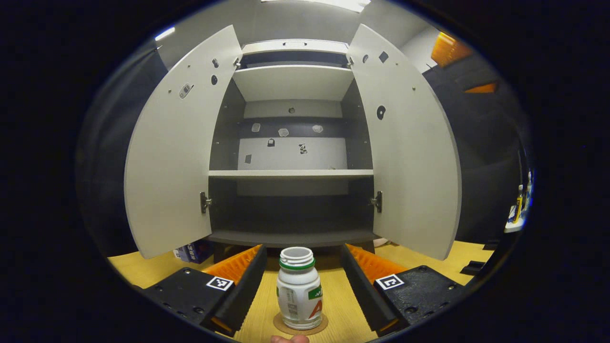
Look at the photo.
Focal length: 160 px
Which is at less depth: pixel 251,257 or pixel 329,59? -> pixel 251,257
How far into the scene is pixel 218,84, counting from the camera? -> about 13.3 inches
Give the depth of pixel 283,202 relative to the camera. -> about 23.7 inches
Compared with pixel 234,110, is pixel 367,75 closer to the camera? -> yes
